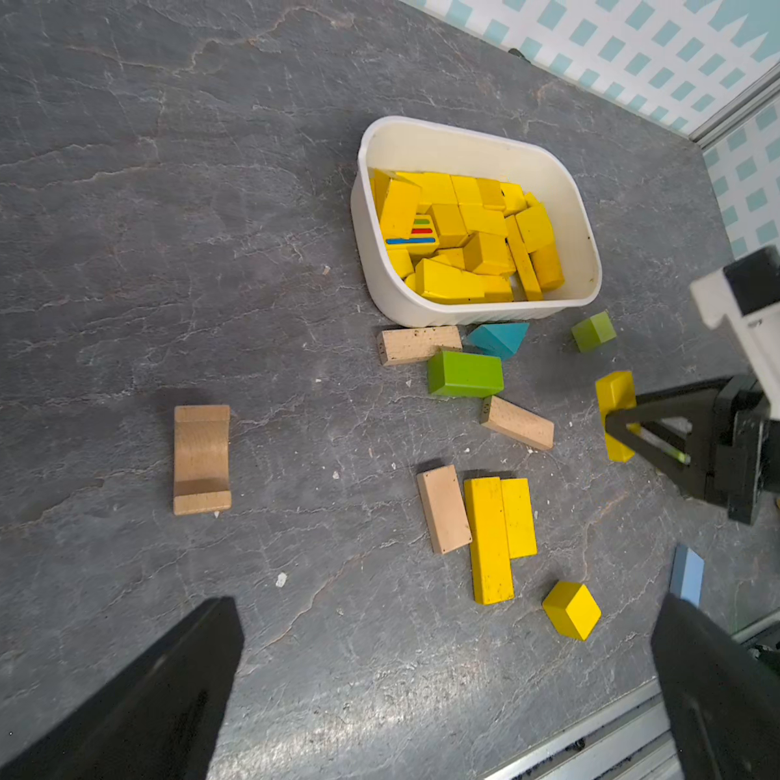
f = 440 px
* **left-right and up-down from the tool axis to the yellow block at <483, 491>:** 34 mm right, 153 mm down.
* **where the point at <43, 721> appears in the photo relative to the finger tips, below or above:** Below.
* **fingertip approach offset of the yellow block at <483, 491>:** 220 mm.
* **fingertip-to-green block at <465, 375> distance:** 276 mm.
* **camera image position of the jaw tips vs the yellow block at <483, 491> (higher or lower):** Lower.
